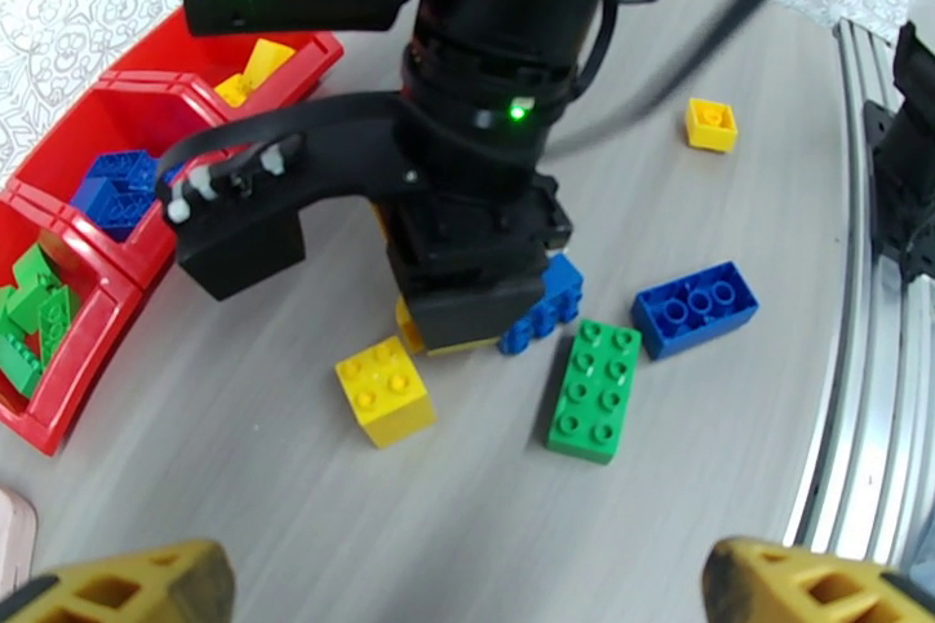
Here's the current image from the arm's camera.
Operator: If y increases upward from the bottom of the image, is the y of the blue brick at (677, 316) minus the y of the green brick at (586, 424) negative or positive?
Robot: positive
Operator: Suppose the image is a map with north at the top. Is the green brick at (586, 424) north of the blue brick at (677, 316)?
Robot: no
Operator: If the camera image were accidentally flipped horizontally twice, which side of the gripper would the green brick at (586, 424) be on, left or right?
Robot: right
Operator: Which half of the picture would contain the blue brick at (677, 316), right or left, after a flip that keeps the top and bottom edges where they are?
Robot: left
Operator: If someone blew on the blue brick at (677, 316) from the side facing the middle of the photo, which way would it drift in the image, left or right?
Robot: right
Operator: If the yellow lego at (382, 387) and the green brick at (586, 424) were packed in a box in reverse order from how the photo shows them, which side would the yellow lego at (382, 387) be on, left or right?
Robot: right
